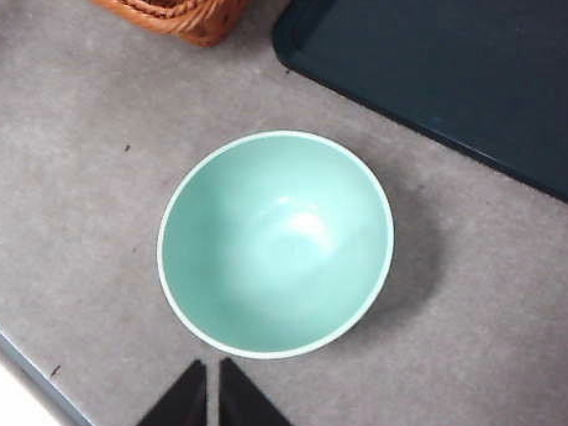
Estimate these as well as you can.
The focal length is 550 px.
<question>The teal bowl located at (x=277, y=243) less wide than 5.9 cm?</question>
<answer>nope</answer>
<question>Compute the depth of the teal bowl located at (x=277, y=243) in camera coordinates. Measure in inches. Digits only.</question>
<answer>13</answer>
